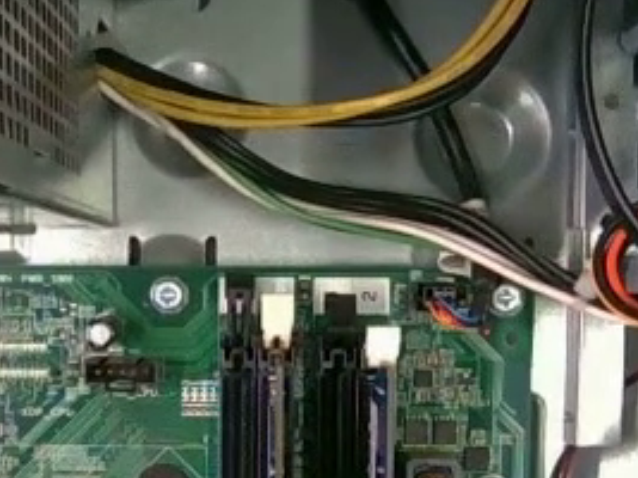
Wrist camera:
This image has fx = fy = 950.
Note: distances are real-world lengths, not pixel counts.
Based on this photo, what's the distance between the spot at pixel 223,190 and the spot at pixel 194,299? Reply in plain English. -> distance from the spot at pixel 223,190 to the spot at pixel 194,299 is roughly 2.6 cm
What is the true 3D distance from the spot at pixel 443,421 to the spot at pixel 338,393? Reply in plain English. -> A string stretched from the spot at pixel 443,421 to the spot at pixel 338,393 would measure 2.5 cm.
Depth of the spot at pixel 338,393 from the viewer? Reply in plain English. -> The spot at pixel 338,393 has a depth from the camera of 19.8 cm.
